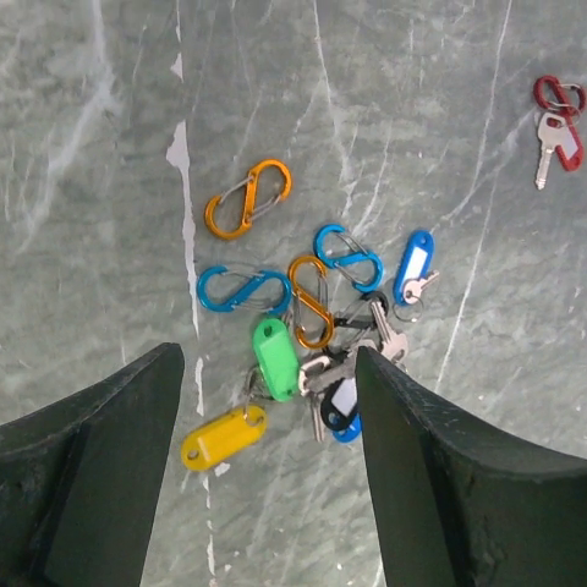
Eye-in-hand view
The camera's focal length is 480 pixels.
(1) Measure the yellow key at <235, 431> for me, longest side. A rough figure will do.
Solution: 2 inches
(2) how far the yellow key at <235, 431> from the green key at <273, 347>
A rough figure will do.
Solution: 2 inches
